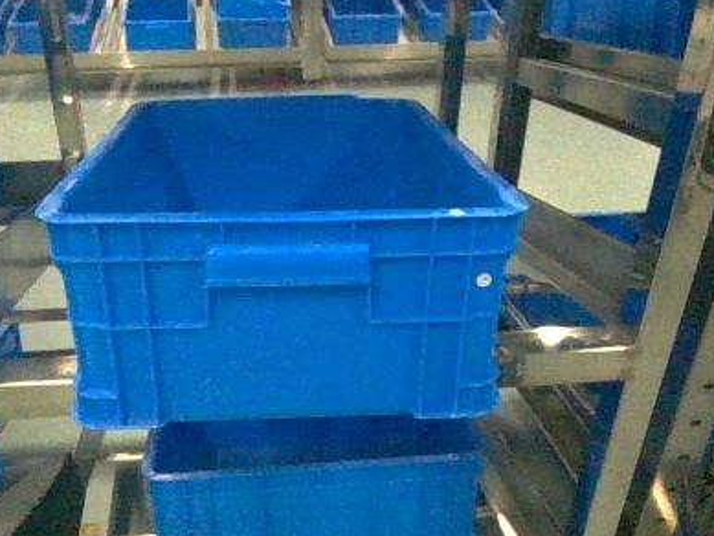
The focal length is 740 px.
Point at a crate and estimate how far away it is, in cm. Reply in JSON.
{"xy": [270, 257], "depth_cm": 46.6}
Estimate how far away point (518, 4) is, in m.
1.152
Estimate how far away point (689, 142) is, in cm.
58.5
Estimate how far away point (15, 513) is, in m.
0.083
